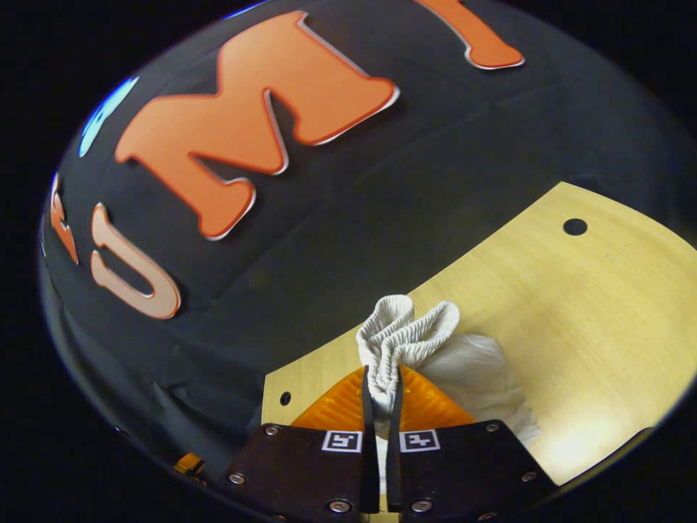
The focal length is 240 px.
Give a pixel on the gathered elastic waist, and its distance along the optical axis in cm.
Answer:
[406, 336], 14.9 cm

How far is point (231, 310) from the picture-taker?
1.395 ft

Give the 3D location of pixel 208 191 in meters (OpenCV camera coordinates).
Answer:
(-0.200, -0.111, 0.270)

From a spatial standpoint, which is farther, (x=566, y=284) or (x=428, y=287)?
(x=428, y=287)

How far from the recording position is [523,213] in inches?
14.93

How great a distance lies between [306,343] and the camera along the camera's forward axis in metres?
0.503

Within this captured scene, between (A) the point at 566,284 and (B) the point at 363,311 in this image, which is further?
(B) the point at 363,311

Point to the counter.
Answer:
[602,319]

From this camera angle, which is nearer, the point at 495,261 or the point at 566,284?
the point at 566,284

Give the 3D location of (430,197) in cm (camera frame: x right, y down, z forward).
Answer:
(12.2, -11.2, 32.3)

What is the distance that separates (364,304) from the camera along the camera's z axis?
45.6cm

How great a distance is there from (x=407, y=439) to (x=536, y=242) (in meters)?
0.428

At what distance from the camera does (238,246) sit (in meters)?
0.350

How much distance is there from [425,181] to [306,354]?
49.5 cm

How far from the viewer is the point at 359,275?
417 millimetres

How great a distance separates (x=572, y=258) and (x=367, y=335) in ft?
1.198

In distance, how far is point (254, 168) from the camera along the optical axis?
26.3cm

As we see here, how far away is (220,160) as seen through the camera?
0.798 feet

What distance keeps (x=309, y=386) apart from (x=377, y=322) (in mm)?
384
